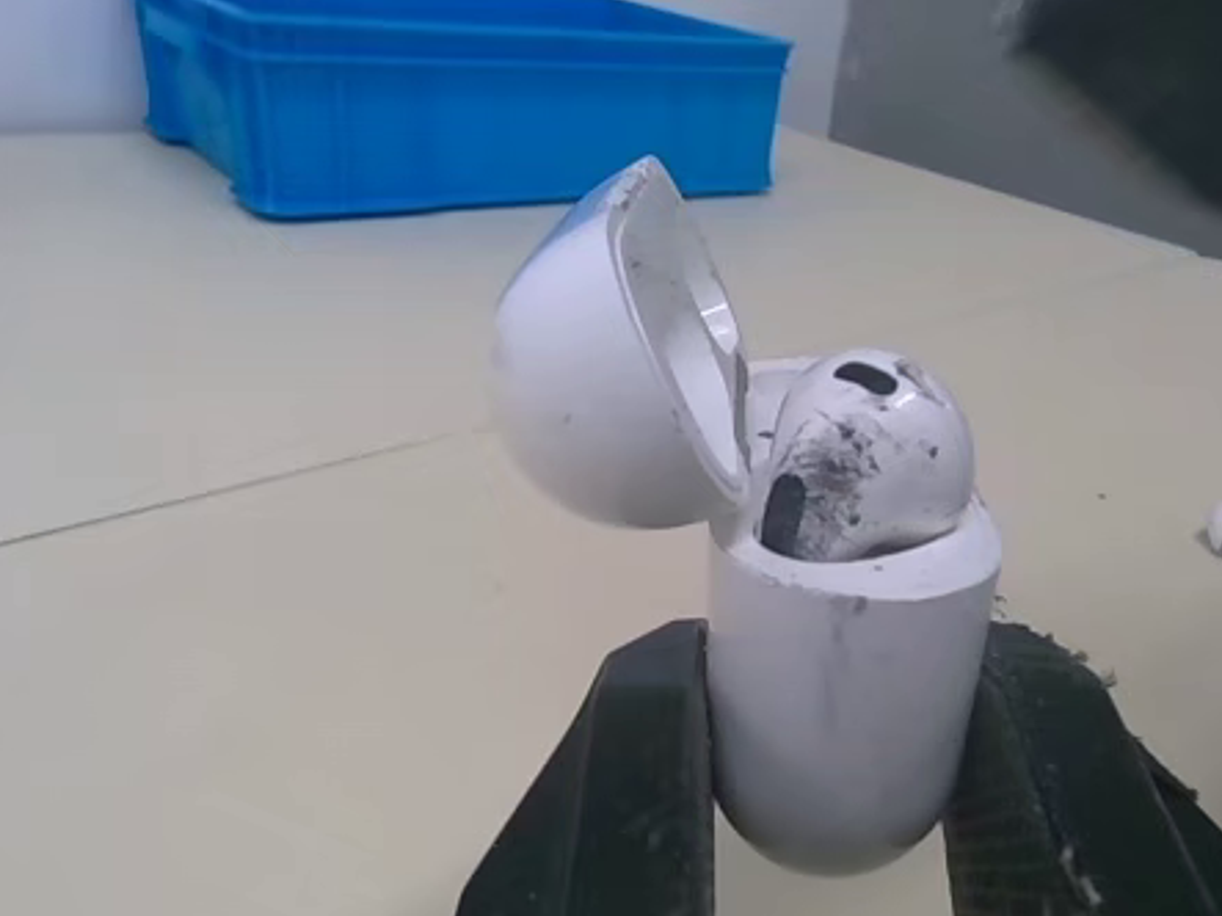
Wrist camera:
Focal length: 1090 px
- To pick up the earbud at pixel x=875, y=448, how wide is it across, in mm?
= 13
